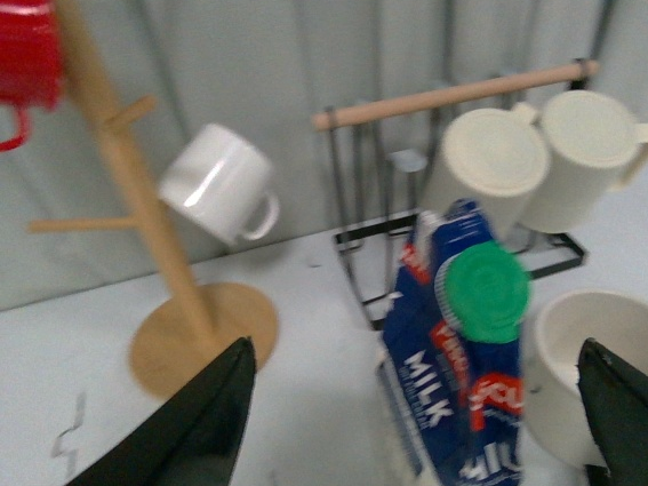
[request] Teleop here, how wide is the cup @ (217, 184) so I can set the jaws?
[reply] approximately 2.6in
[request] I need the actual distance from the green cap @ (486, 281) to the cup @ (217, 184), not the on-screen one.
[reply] approximately 8.6in
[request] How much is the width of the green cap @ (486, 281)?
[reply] approximately 1.1in
